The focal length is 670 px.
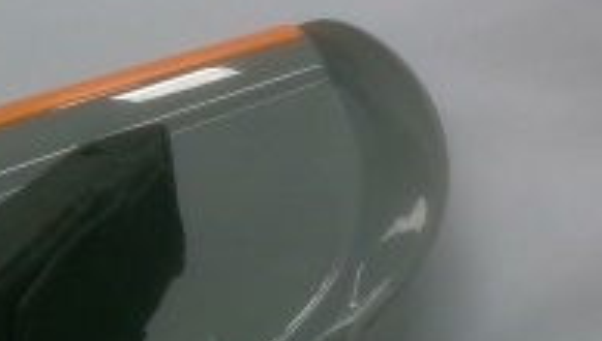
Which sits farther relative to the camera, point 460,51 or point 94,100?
point 460,51

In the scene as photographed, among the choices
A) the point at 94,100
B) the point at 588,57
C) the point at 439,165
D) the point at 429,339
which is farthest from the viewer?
the point at 588,57

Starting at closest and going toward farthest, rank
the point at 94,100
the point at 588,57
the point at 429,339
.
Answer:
the point at 429,339 → the point at 94,100 → the point at 588,57

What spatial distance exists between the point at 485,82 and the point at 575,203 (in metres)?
0.065

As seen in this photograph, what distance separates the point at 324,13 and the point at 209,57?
58mm

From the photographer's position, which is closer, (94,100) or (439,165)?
(439,165)

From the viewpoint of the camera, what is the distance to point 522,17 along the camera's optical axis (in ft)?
0.919

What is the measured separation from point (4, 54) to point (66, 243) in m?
0.218

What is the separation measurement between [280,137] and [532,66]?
10.6 cm

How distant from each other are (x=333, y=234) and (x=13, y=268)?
0.461 feet

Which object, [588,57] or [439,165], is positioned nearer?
[439,165]

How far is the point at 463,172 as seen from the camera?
0.214 metres

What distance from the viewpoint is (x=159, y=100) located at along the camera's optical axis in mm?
234

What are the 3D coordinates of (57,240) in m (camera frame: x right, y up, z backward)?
(-0.022, -0.006, -0.066)

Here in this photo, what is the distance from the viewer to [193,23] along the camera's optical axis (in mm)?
276

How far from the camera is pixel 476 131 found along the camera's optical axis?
228mm

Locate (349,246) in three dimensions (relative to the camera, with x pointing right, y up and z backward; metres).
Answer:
(0.014, -0.021, -0.194)

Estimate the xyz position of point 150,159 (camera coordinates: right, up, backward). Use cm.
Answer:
(-1.7, 0.1, -8.1)

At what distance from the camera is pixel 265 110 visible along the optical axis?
233 mm

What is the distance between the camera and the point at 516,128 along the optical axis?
0.749 feet

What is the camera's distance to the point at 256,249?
194 millimetres

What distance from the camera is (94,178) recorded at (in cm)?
7.5
